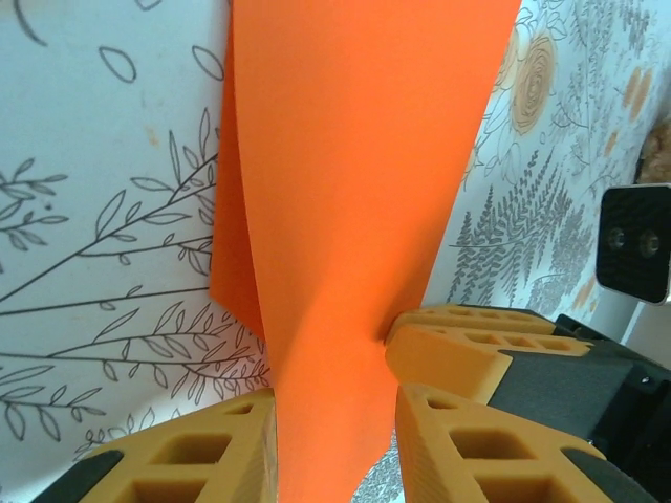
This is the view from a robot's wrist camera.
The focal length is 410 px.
**Question:** From where this photo was taken, how far away is pixel [601, 144]? Measure in centimeters. Leave out the unit.
**Answer:** 28.3

**Question:** Distance of pixel [585, 296] from the lens? Measure in centimeters. Leave out the unit.
**Answer:** 45.7

**Question:** Give me the direct distance from pixel [585, 296] to pixel [648, 367]. Measure in centimeters. Leave out the unit.
**Answer:** 38.2

**Question:** please estimate depth for pixel [642, 241]
Measure in centimeters. Leave out the unit.
**Answer:** 15.0

**Question:** From this vantage point, how far off is pixel [291, 443]? Measure in centimeters. Leave out the unit.
**Answer:** 13.0

**Question:** More than 8.1 centimetres between the camera and pixel [648, 367]? Reply YES or NO.
**Answer:** YES

**Question:** Pixel [245, 374] is less than 15 centimetres from camera, true? Reply YES or NO.
**Answer:** YES

**Question:** So how far is pixel [461, 378] from pixel [642, 241]? Measure in centimeters. Leave out the unit.
**Answer:** 9.0

